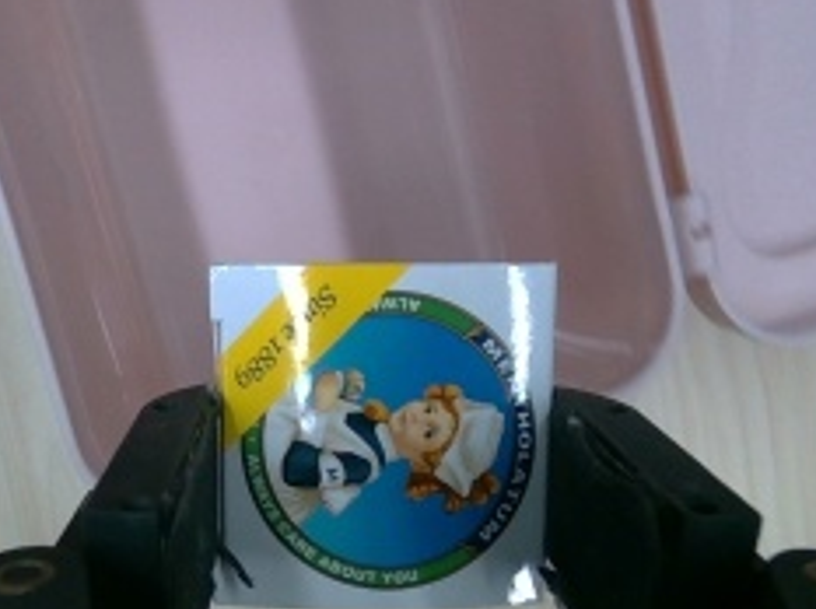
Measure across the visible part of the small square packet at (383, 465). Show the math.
Actual size ≈ 4.5 cm
Opposite edges: (383, 264), (383, 607)
Apparent size = 607 - 264 = 343 px
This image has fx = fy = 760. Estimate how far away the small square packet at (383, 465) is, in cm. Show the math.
Distance from the camera = focal length × actual size / apparent size = 760 × 4.5 / 343 = 10.0 cm
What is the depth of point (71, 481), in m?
0.310
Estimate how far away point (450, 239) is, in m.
0.306
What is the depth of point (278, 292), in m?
0.097
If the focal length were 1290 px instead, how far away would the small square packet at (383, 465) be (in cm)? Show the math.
Distance from the camera = focal length × actual size / apparent size = 1290 × 4.5 / 343 = 16.9 cm
